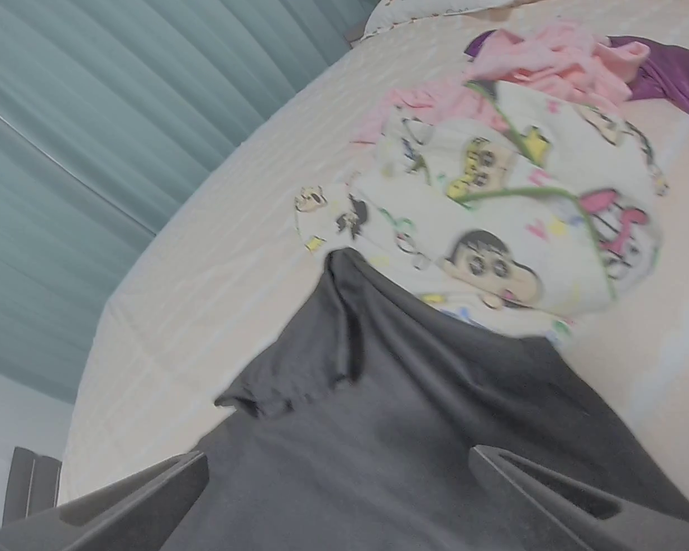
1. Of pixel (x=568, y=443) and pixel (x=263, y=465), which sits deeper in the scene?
pixel (x=263, y=465)
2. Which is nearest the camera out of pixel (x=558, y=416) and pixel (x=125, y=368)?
pixel (x=558, y=416)
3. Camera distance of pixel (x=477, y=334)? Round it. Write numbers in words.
five inches
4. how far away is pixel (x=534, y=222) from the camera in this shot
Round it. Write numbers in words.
five inches
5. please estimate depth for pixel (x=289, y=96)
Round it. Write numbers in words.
fifty inches
